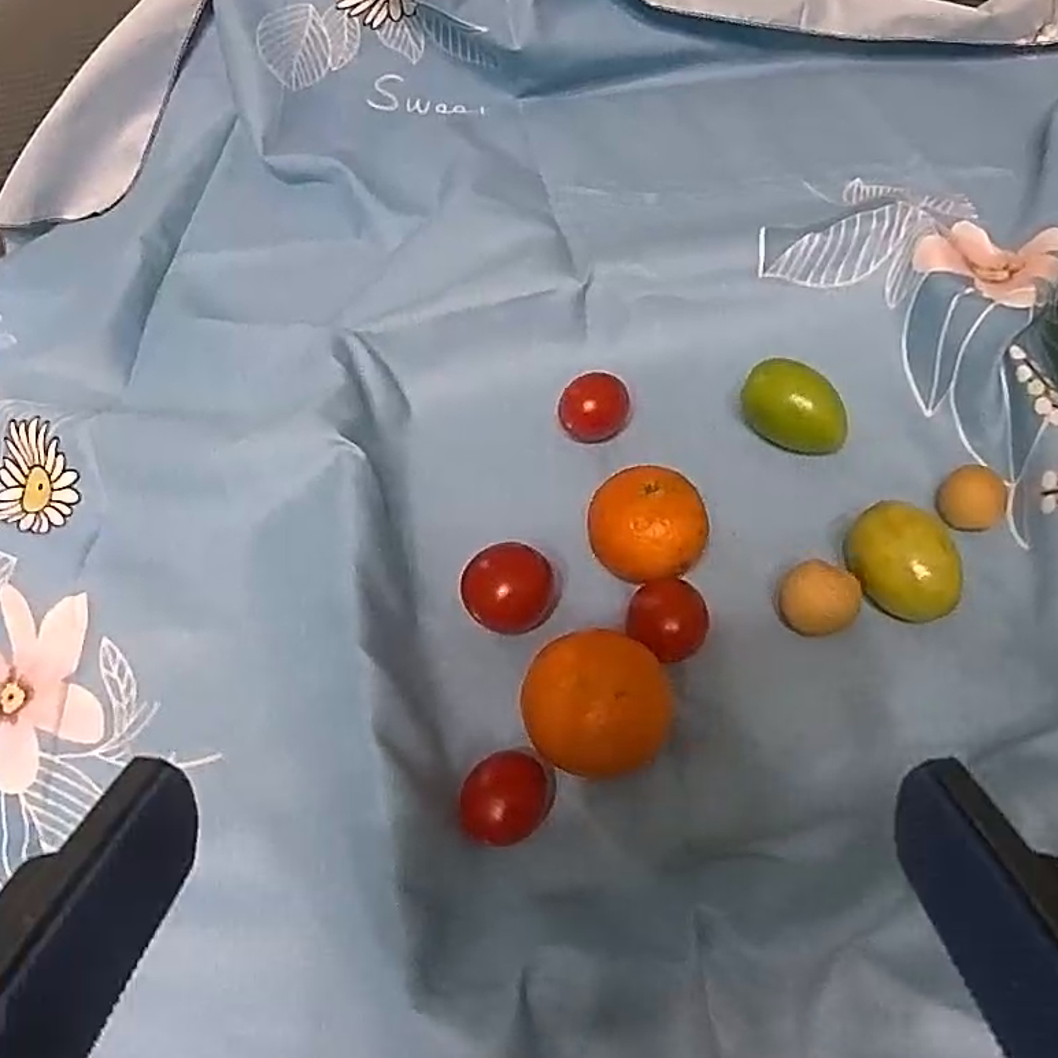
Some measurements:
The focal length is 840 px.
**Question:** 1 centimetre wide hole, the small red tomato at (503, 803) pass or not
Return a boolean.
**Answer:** False

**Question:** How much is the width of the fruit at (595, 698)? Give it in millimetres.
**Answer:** Around 45 millimetres across.

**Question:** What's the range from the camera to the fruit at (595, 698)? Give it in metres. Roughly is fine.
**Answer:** It's 0.24 metres away.

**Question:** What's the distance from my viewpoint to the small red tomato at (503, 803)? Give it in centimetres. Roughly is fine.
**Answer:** That's 24 centimetres.

